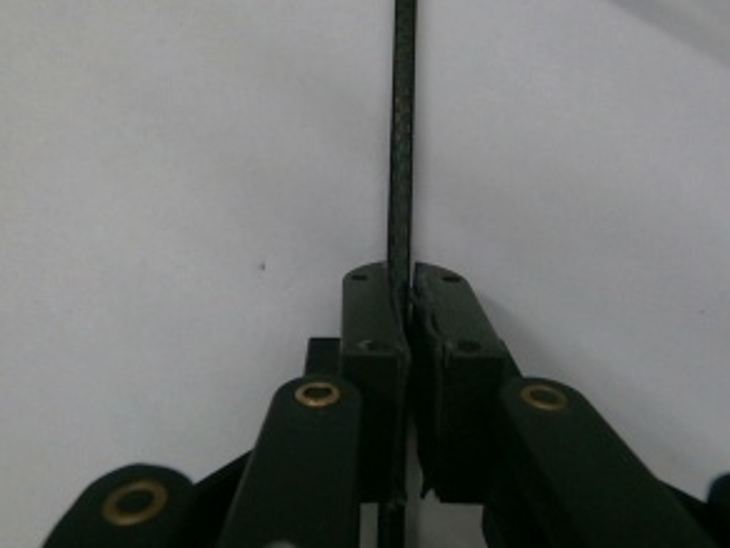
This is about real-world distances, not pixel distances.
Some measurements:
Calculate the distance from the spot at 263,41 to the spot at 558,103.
71 mm.

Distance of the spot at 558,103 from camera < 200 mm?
Yes.

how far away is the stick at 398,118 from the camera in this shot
123 mm.

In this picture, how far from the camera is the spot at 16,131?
120 mm.

